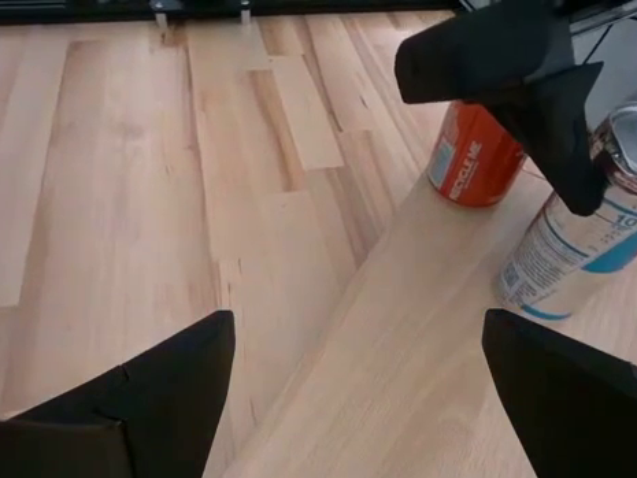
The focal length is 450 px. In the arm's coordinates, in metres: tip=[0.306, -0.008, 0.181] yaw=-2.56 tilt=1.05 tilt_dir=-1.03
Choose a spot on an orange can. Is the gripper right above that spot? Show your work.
Orange can: pixel (474, 151)
Spot straight below the gripper: (323, 474)
Offset right in the image ≈ 0.098 m
Offset up in the image ≈ 0.189 m
Image right, in the arm's axes = (cos(yaw), sin(yaw)) = (cos(-2.56), sin(-2.56)) = (-0.836, -0.549)
Image up, in the arm's axes = (-sin(yaw), cos(yaw)) = (0.549, -0.836)
Move = offset right · image right + offset up · image up = 0.098 · (-0.836, -0.549) + 0.189 · (0.549, -0.836) = (0.022, -0.212) m
Goal = tip + move = (0.306, -0.008) + (0.022, -0.212) = (0.328, -0.220) m
Length of the move = √(0.022² + (-0.212)²) = 0.213 m
Lined up (within 0.02 m)? 0.213 ≥ 0.02, so no
